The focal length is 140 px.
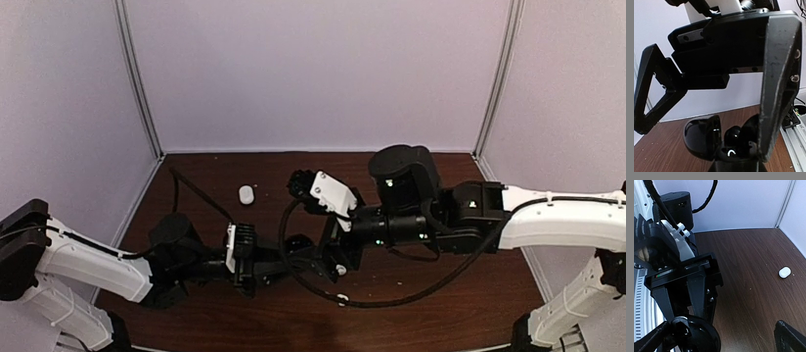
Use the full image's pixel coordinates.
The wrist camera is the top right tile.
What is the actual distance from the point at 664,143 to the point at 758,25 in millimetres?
631

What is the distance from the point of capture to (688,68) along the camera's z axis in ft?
0.480

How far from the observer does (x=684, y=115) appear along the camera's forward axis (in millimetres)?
807

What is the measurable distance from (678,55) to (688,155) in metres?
0.425

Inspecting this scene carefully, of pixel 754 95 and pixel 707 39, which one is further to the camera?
pixel 754 95

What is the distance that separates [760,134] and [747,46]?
0.068m

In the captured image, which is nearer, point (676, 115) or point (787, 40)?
point (787, 40)

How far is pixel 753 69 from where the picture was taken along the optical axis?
0.126m

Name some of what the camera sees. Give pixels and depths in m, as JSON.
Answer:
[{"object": "black earbud", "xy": [733, 135], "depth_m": 0.075}, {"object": "black charging case", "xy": [731, 163], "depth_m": 0.058}]

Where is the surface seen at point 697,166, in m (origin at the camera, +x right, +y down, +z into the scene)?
(-0.077, 0.250, 0.390)

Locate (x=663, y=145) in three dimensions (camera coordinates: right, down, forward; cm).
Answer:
(-25.4, 26.0, 55.0)

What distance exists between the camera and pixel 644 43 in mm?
746

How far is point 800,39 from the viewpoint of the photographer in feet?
0.222

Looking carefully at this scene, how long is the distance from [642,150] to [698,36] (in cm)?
64.6

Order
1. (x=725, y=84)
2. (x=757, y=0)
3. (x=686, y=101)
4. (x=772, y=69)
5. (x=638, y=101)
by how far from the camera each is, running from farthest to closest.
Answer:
(x=686, y=101)
(x=757, y=0)
(x=725, y=84)
(x=638, y=101)
(x=772, y=69)

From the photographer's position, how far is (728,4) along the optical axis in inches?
3.98

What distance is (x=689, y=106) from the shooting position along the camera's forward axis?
787 mm

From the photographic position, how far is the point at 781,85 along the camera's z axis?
2.31 inches
